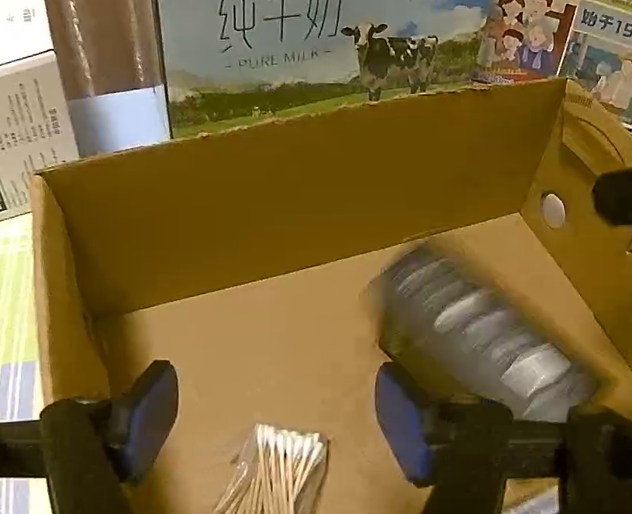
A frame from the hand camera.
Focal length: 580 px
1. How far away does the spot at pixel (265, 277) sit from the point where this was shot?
~38.0 cm
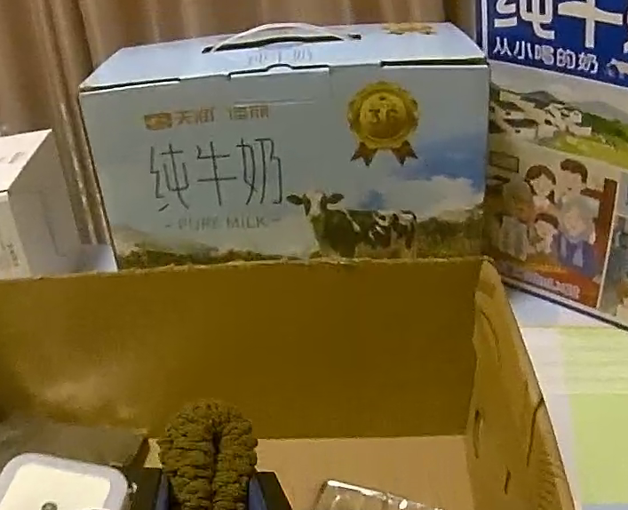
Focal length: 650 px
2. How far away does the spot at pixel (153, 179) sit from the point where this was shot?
~45.0 cm
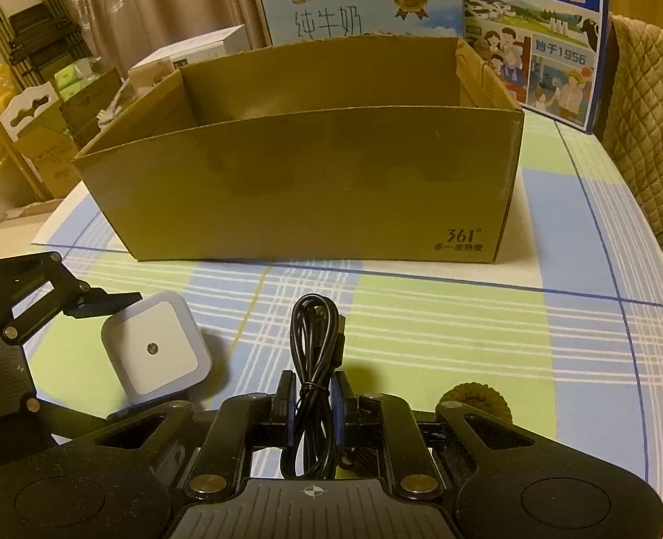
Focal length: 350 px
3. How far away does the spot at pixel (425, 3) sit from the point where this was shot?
~37.1 cm
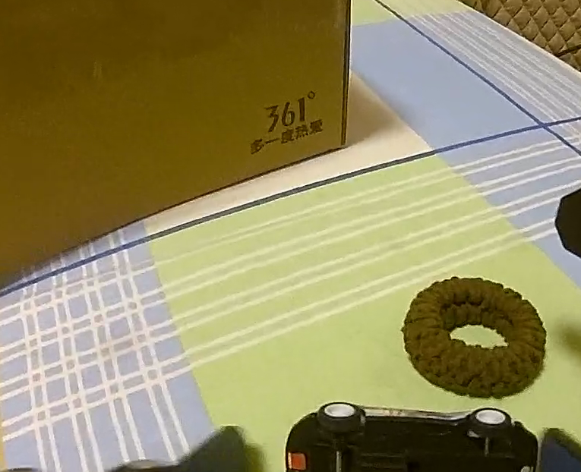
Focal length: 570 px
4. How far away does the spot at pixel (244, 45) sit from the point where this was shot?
~22.0 cm
